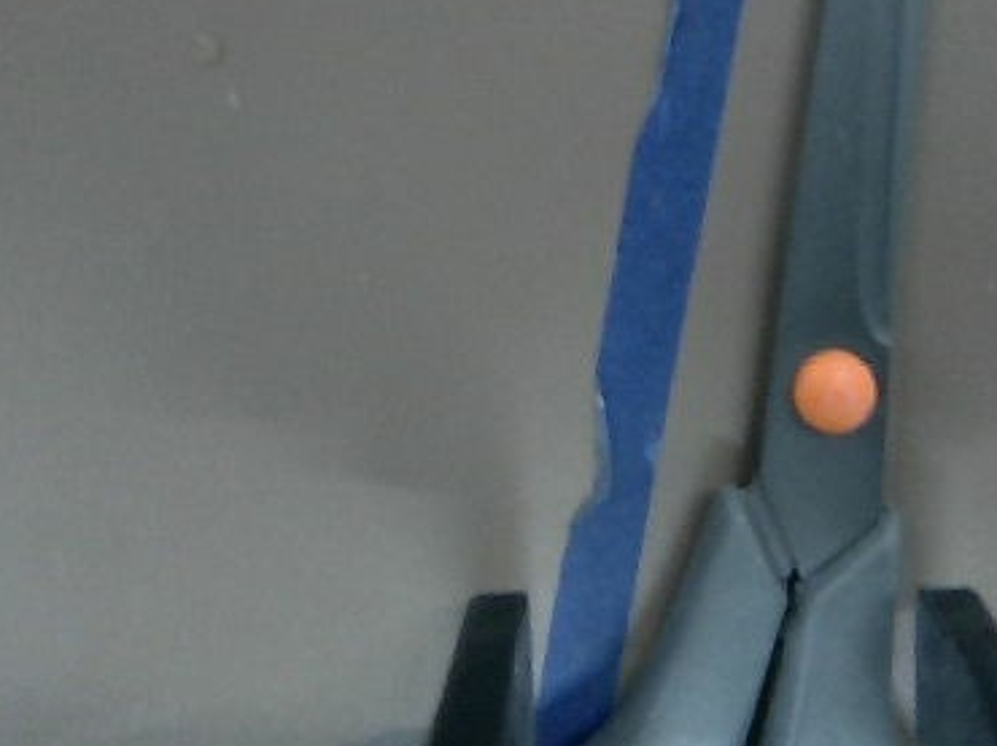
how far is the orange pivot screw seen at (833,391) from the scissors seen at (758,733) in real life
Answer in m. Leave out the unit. 0.045
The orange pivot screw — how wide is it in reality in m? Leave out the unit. 0.010
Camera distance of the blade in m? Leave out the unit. 0.152
